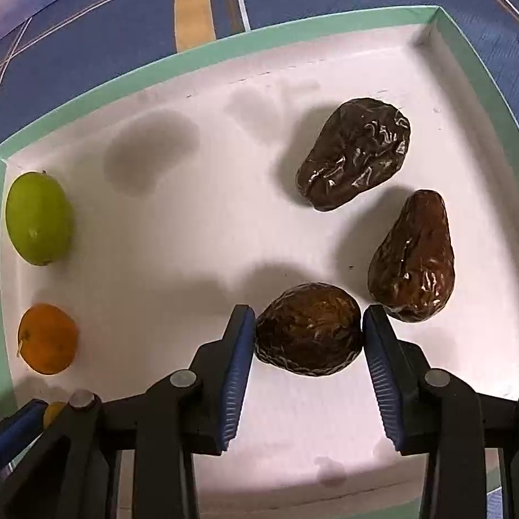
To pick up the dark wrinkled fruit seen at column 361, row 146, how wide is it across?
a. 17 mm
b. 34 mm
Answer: b.
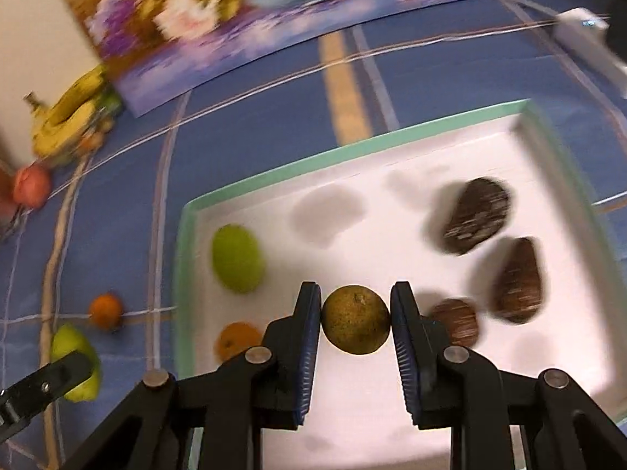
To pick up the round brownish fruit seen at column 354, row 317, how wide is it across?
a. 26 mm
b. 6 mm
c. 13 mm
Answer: a.
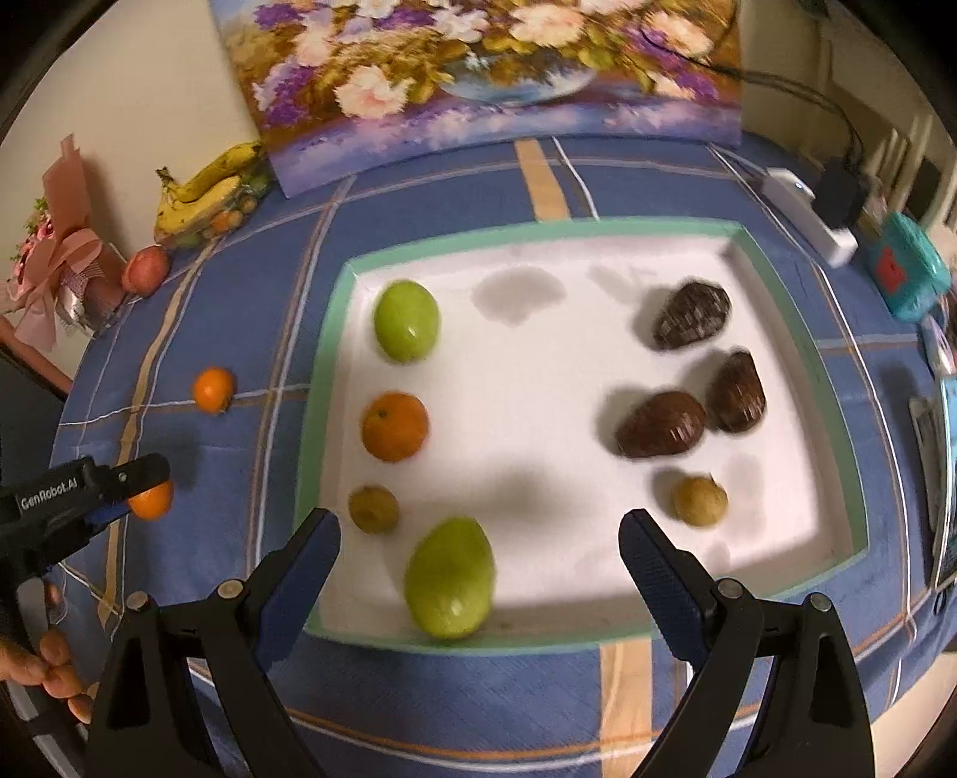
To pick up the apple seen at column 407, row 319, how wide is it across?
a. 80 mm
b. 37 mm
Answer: b.
